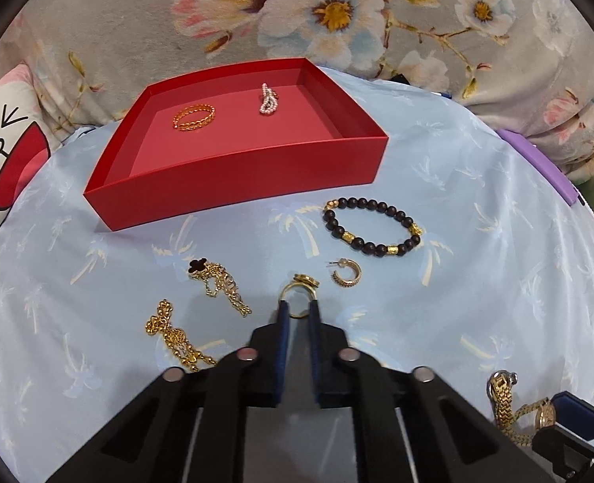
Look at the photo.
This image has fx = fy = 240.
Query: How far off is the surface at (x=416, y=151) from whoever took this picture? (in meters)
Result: About 0.243 m
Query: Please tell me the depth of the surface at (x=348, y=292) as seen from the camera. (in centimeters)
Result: About 13.8 cm
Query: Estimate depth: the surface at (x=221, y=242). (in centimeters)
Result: About 16.1 cm
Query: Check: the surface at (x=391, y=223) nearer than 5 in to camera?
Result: No
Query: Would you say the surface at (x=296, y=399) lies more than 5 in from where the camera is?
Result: No
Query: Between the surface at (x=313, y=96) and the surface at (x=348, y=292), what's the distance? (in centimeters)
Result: About 27.6 cm
